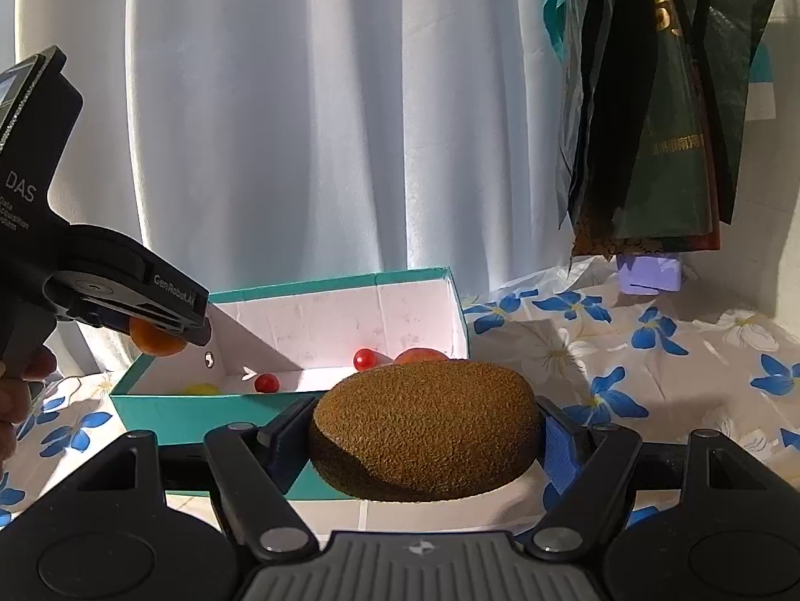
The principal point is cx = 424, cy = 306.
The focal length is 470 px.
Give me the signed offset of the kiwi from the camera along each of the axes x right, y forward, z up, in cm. (0.8, 11.0, -3.3)
